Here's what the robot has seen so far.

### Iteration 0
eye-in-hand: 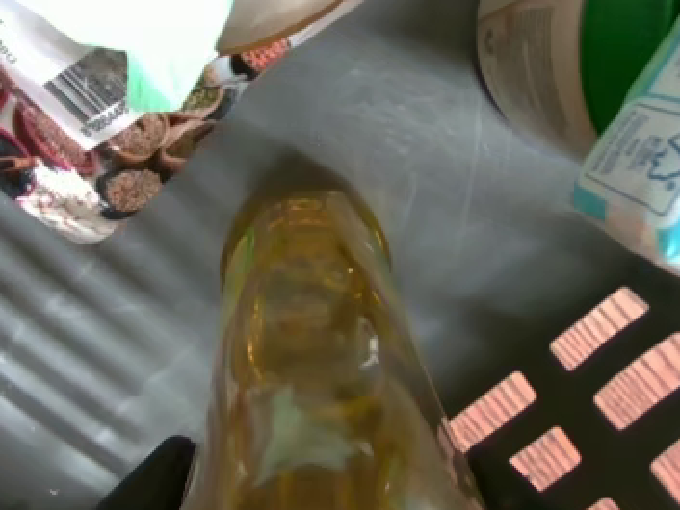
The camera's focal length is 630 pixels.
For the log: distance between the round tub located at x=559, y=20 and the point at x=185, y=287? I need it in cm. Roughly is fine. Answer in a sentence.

The distance from the round tub located at x=559, y=20 to the point at x=185, y=287 is 12 centimetres.

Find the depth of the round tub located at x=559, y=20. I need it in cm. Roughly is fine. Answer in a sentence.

The camera is separated from the round tub located at x=559, y=20 by 11 centimetres.

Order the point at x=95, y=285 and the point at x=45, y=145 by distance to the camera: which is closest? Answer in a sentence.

When the point at x=95, y=285 and the point at x=45, y=145 are compared by distance to the camera, the closer is the point at x=45, y=145.


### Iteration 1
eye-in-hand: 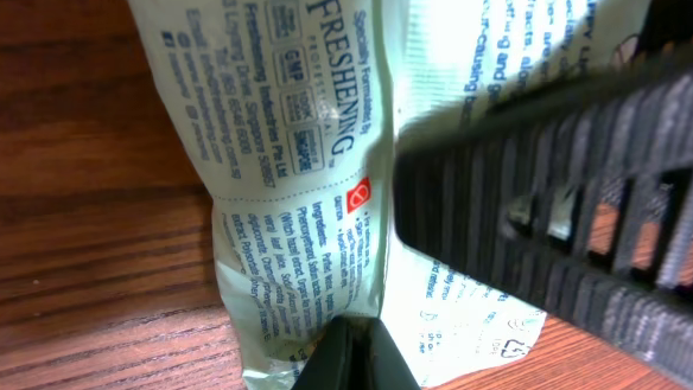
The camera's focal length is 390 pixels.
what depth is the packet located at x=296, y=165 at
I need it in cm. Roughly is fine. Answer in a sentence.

Measured from the camera, the packet located at x=296, y=165 is 7 centimetres away.

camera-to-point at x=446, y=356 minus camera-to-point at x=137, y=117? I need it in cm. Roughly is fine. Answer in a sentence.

Behind the point at x=137, y=117, at a greater camera distance, sits the point at x=446, y=356, by 5 centimetres.

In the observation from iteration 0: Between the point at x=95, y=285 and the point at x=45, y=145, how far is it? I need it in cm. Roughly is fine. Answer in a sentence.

A straight line from the point at x=45, y=145 to the point at x=95, y=285 would be 5 centimetres long.


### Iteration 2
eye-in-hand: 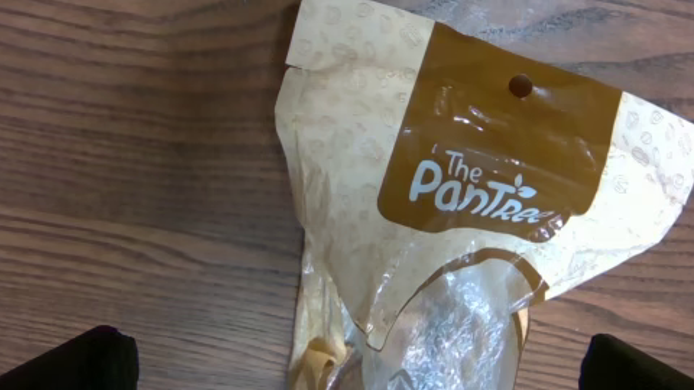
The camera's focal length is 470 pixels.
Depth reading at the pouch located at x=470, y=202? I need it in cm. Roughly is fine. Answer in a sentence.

Looking through the camera, the pouch located at x=470, y=202 is about 15 centimetres away.

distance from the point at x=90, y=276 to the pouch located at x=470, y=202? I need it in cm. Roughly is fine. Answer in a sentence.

Measured point to point, the point at x=90, y=276 and the pouch located at x=470, y=202 are 18 centimetres apart.

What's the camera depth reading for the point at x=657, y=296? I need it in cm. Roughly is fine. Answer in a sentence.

From where the picture was taken, the point at x=657, y=296 is about 22 centimetres away.


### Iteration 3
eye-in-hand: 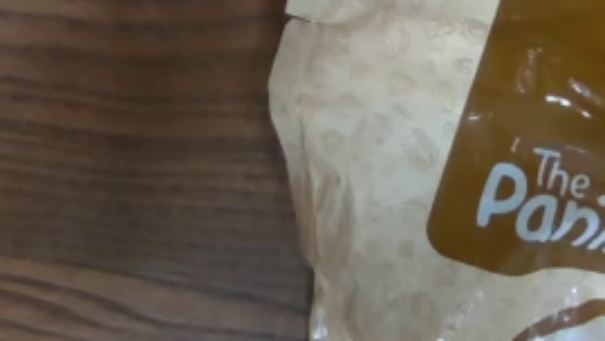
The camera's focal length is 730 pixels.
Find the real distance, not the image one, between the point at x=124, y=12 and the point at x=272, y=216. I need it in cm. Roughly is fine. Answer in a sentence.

The 3D distance between the point at x=124, y=12 and the point at x=272, y=216 comes to 7 centimetres.

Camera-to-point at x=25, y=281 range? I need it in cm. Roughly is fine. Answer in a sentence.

The camera sees the point at x=25, y=281 at a depth of 22 centimetres.

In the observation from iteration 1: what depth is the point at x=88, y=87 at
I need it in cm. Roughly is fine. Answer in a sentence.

The camera sees the point at x=88, y=87 at a depth of 6 centimetres.

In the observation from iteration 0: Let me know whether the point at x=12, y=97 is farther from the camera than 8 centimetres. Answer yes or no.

Yes


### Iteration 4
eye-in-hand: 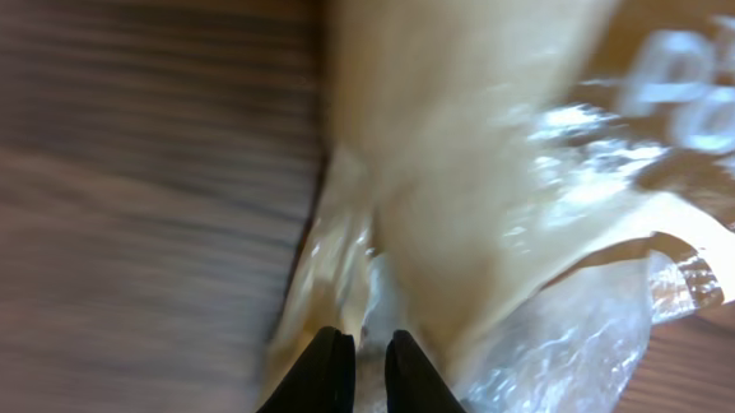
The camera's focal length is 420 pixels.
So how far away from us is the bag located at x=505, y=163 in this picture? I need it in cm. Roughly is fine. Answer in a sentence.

Relative to the camera, the bag located at x=505, y=163 sits at a depth of 12 centimetres.

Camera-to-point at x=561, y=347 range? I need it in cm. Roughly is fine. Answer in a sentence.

Looking through the camera, the point at x=561, y=347 is about 15 centimetres away.

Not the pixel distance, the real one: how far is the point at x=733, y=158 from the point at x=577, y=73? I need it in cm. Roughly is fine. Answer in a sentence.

The point at x=577, y=73 lies at a distance from the point at x=733, y=158 of about 5 centimetres.

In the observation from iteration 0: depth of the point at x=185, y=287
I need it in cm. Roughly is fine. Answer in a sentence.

The point at x=185, y=287 sits 18 centimetres from the camera.

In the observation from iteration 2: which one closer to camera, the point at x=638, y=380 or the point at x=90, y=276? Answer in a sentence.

Comparing how far the point at x=638, y=380 and the point at x=90, y=276 are from the camera, the nearer is the point at x=638, y=380.

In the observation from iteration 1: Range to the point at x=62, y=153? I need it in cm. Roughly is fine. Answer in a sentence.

The camera's distance to the point at x=62, y=153 comes out to 7 centimetres.

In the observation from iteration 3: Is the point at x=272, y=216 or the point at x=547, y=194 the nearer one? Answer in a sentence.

Of the point at x=272, y=216 and the point at x=547, y=194, the one in front from the camera's view is the point at x=547, y=194.

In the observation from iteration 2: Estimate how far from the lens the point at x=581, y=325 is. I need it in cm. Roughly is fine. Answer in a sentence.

From the lens, the point at x=581, y=325 is about 22 centimetres away.

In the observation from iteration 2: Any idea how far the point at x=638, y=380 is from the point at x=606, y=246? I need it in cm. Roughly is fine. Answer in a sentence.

distance from the point at x=638, y=380 to the point at x=606, y=246 is roughly 10 centimetres

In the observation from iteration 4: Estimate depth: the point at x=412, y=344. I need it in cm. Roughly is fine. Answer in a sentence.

The image puts the point at x=412, y=344 at a depth of 8 centimetres.

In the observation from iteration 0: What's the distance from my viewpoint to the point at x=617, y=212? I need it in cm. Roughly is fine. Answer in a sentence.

In camera coordinates, the point at x=617, y=212 has a depth of 7 centimetres.

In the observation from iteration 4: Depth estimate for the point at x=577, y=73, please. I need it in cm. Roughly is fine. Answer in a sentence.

Measured from the camera, the point at x=577, y=73 is 11 centimetres away.

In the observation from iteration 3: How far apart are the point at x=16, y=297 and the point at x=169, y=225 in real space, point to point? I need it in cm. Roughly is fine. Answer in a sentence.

From the point at x=16, y=297 to the point at x=169, y=225 it is 5 centimetres.

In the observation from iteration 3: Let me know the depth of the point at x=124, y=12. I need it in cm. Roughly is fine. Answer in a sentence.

As far as I can tell, the point at x=124, y=12 is 20 centimetres from the camera.

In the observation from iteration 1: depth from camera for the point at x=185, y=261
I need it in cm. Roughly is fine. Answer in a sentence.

As far as I can tell, the point at x=185, y=261 is 8 centimetres from the camera.

